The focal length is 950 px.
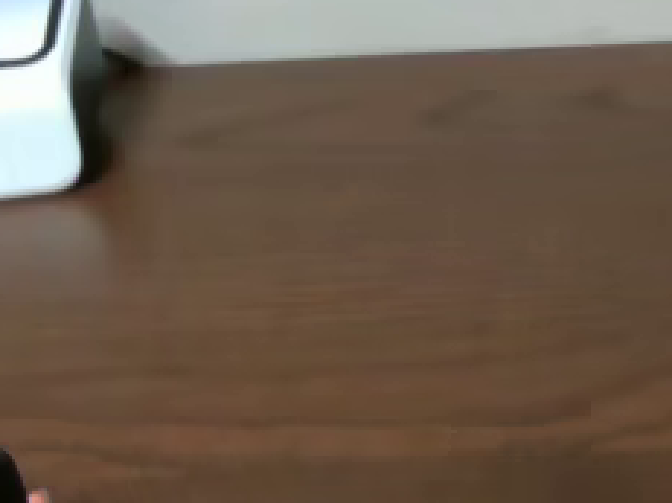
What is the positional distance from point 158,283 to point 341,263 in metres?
0.079

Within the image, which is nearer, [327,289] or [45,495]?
[45,495]

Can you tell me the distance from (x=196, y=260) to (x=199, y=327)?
50mm

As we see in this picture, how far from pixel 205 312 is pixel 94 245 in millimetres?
84

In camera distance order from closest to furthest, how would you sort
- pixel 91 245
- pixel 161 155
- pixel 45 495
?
1. pixel 45 495
2. pixel 91 245
3. pixel 161 155

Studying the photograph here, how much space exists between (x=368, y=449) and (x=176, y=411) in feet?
0.249

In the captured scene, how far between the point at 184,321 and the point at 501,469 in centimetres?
15.5

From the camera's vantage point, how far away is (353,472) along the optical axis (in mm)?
319

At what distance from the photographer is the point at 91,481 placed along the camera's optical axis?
1.107 ft

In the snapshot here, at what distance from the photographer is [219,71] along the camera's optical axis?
612 mm

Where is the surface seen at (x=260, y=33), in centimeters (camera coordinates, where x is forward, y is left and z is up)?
(60.0, 4.6, 13.7)

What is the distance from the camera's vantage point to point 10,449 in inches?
13.98

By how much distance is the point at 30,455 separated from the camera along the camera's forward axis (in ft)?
1.154

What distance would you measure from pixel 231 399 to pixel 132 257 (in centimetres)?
11.7

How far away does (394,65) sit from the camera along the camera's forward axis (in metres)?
0.590

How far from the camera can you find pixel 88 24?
54.7 centimetres

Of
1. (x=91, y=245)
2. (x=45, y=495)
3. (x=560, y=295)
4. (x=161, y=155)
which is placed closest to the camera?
(x=45, y=495)

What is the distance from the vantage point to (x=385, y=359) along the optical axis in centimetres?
36.5

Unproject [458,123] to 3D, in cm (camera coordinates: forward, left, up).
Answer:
(51.4, -6.8, 7.1)

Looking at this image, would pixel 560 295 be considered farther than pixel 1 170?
No

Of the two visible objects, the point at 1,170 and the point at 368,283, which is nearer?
the point at 368,283

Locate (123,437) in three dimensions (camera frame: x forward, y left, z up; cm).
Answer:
(35.2, 7.3, -6.5)

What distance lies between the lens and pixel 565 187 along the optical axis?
44.6 cm
